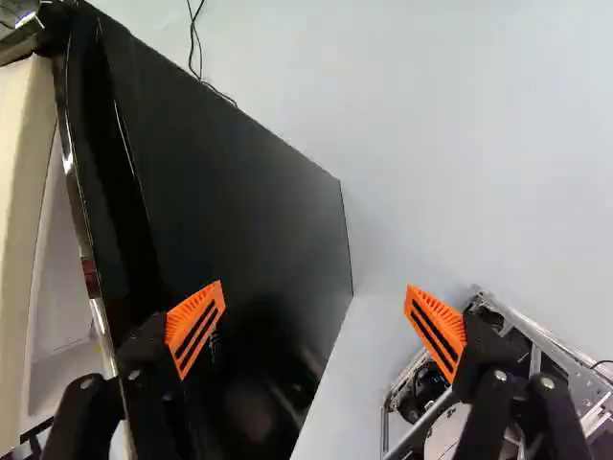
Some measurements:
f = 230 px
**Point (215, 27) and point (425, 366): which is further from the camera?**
point (215, 27)

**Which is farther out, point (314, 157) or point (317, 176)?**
point (314, 157)

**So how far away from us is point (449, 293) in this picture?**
79.4 cm

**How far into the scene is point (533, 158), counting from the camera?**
68.8 cm

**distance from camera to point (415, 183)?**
79.5 cm

